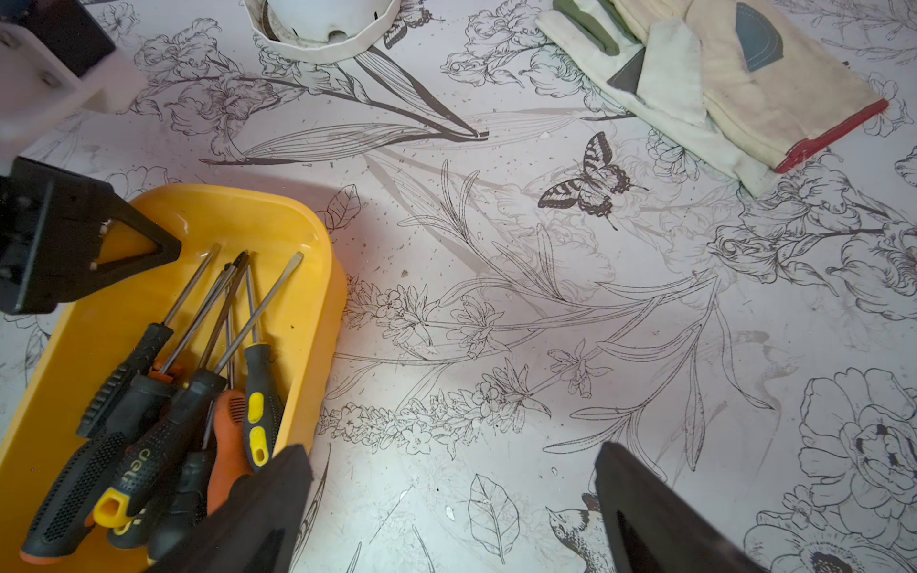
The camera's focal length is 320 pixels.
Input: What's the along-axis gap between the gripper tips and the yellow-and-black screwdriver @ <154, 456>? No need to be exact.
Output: 7 centimeters
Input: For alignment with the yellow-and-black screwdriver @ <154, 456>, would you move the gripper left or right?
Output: Left
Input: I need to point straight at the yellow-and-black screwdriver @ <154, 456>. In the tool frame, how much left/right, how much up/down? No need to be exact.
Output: 18 centimeters to the left / 9 centimeters down
